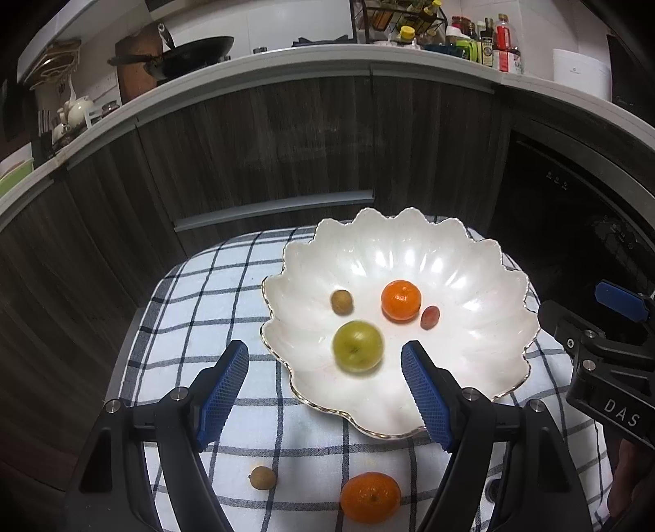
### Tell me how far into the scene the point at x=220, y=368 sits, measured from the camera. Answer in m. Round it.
That's 0.09 meters.

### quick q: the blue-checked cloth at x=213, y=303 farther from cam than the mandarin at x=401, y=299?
Yes

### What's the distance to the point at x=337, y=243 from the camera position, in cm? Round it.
33 centimeters or so.

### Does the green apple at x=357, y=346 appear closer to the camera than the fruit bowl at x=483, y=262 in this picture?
Yes

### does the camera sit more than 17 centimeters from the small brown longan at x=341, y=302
Yes

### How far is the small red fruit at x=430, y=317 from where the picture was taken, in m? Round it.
About 0.25 meters.

